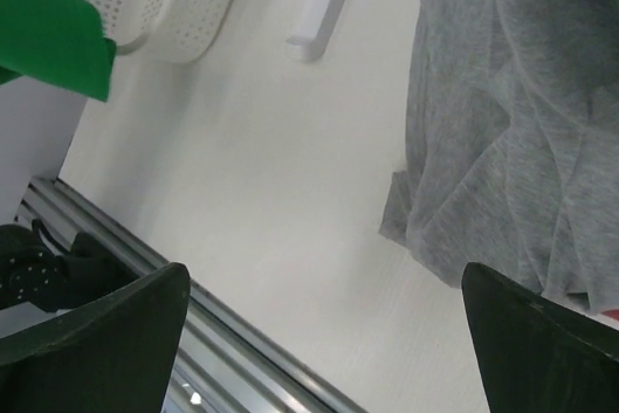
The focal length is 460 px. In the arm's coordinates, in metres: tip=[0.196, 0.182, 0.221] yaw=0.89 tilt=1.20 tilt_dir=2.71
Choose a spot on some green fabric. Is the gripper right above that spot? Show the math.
Green fabric: at (26, 28)
Where the gripper would land: (490, 301)
Gap right in the image ~ -0.303 m
Gap up in the image ~ 0.217 m
Image right, in the arm's axes = (cos(yaw), sin(yaw)) = (cos(0.89), sin(0.89)) = (0.629, 0.777)
Image up, in the arm's axes = (-sin(yaw), cos(yaw)) = (-0.777, 0.629)
Move = gap right * image right + gap up * image up = -0.303 * (0.629, 0.777) + 0.217 * (-0.777, 0.629) = (-0.359, -0.099) m
Target = tip + move = (0.196, 0.182) + (-0.359, -0.099) = (-0.163, 0.083) m
Length of the move = sqrt((-0.359)**2 + (-0.099)**2) = 0.372 m
Lined up (within 0.02 m)? 0.372 >= 0.02, so no
